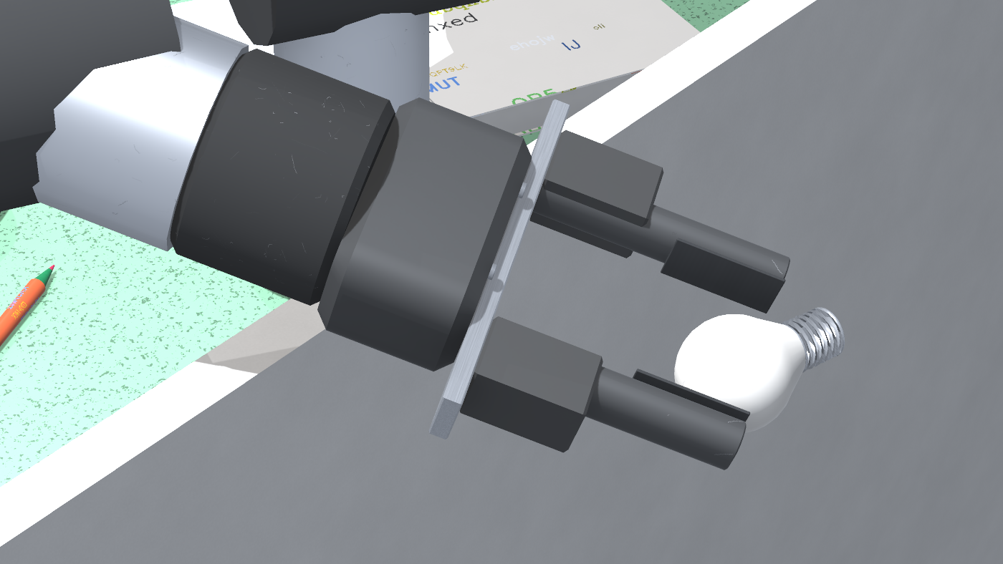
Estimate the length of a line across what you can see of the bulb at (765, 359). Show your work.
Physical size: about 3.1 cm
Edge pixels: (721, 315), (794, 388)
Size in pixels = sqrt((794 - 721)^2 + (388 - 315)^2) = 103 px
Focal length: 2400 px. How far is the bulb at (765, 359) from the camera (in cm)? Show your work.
Depth = focal length * physical size / size in pixels = 2400 * 3.1 / 103 = 72.2 cm
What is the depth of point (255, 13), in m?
0.992
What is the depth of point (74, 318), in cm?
104.5
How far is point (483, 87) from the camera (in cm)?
116.9
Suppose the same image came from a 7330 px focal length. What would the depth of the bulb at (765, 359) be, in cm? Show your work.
Depth = focal length * physical size / size in pixels = 7330 * 3.1 / 103 = 220.6 cm
